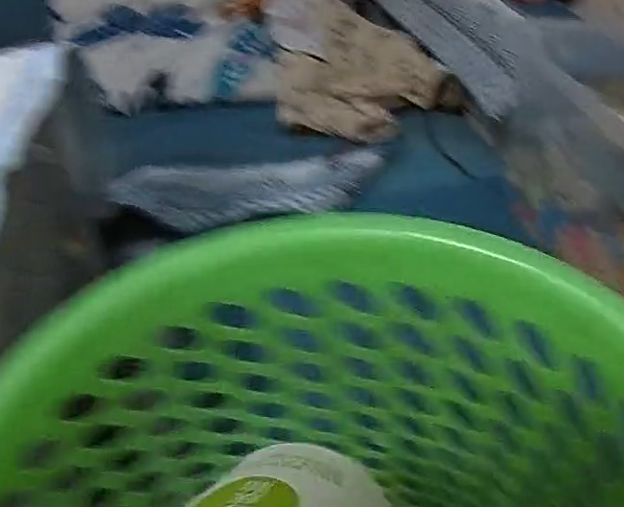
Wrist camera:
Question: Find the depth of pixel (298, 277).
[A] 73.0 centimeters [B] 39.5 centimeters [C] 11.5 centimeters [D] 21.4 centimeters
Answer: [D] 21.4 centimeters

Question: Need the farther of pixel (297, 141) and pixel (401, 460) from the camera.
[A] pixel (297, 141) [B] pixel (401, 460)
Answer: [A] pixel (297, 141)

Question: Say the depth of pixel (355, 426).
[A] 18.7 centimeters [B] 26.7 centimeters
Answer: [B] 26.7 centimeters

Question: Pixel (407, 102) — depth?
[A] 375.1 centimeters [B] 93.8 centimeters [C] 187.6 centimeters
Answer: [B] 93.8 centimeters

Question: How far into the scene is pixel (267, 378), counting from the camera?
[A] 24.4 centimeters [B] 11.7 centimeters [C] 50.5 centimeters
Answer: [A] 24.4 centimeters

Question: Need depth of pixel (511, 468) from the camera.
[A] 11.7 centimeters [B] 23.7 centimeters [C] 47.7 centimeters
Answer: [B] 23.7 centimeters

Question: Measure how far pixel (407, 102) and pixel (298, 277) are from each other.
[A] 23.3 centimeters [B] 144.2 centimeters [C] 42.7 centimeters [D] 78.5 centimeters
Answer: [D] 78.5 centimeters

